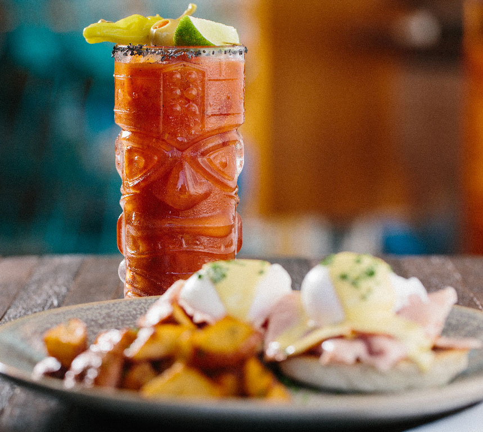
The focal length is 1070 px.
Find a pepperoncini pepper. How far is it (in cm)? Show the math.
Position in the image: (122, 30)
Edge pixels: (83, 35), (162, 18)
Span in the image = √((162 − 83)² + (35 − 18)²) = 81 px
Physical span ≈ 5.0 cm
Depth = focal length × physical span / span in the image = 1070 × 5.0 / 81 = 66.0 cm
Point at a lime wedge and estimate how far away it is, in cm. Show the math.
Position in the image: (203, 33)
Edge pixels: (174, 31), (238, 35)
Span in the image = √((238 − 174)² + (35 − 31)²) = 64 px
Physical span ≈ 3.9 cm
Depth = focal length × physical span / span in the image = 1070 × 3.9 / 64 = 65.2 cm
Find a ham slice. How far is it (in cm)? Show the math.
Position in the image: (364, 351)
Edge pixels: (322, 350), (405, 351)
Span in the image = √((405 − 322)² + (351 − 350)²) = 83 px
Physical span ≈ 3.7 cm
Depth = focal length × physical span / span in the image = 1070 × 3.7 / 83 = 47.7 cm
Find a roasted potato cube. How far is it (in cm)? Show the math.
Position in the image: (181, 384)
Edge pixels: (144, 384), (219, 387)
Span in the image = √((219 − 144)² + (387 − 384)²) = 75 px
Physical span ≈ 3.2 cm
Depth = focal length × physical span / span in the image = 1070 × 3.2 / 75 = 45.7 cm
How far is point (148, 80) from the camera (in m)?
0.669
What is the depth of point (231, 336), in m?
0.477
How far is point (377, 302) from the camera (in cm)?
50.1
